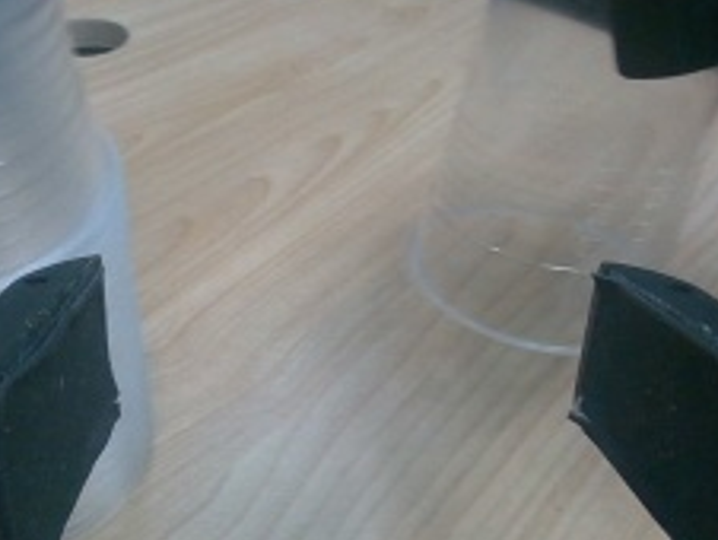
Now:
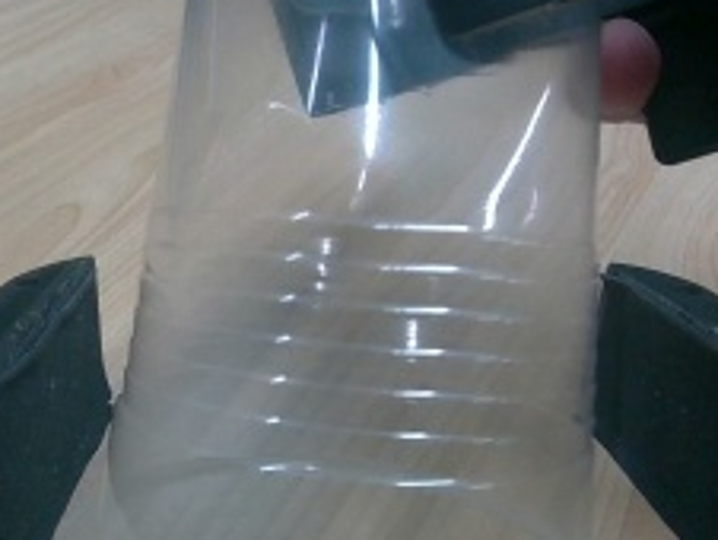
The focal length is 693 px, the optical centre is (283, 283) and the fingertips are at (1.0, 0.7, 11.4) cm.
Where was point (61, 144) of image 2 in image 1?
[249, 127]
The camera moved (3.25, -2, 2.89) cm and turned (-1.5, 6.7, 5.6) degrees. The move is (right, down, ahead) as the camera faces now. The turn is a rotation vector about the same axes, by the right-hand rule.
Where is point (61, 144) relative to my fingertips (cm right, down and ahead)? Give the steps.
In image 1: (249, 127)
Lens distortion: small
Corrected for the turn = (249, 127) rotated by (1.5, -6.7, -5.6) degrees = (150, 114)
Shift in x = 150 - 61 = 89 px
Pixels from centre = 150 - 283 = -133 px
Depth = (focal length × move right - pixels from centre × move ahead) / shift = (693 × 3.25 - (-133) × 2.89) / 89 = (2252.25 - (-384.37)) / 89 = 2636.62 / 89 = 29.6 cm
Right of the camera = (x - centre x) × depth / focal length = (61 - 283) × 29.6 / 693 = -9.5 cm
Down from the camera = (y - centre y) × depth / focal length = (144 - 283) × 29.6 / 693 = -5.9 cm
From the fingertips = (right, down, depth) - fingertips = (-9.5, -5.9, 29.6) - (1.0, 0.7, 11.4) = (-10.5, -6.6, 18.2) cm
Between the fingers? no
